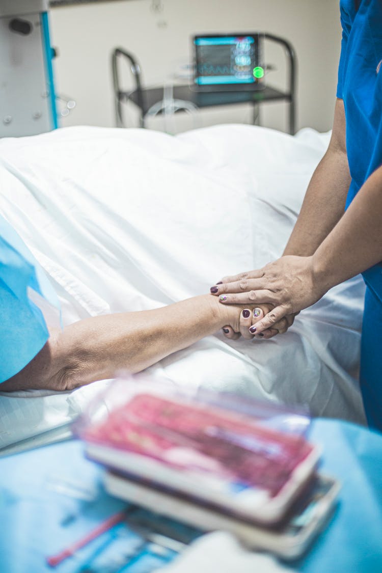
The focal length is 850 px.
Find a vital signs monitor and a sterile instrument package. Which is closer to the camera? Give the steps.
Vital signs monitor: pixel (228, 62), depth: about 327.0 cm
Sterile instrument package: pixel (203, 446), depth: about 93.1 cm
Comparison: 93.1 < 327.0
Answer: sterile instrument package
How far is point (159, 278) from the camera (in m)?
1.622
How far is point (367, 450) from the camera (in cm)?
99.9
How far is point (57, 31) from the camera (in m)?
4.043
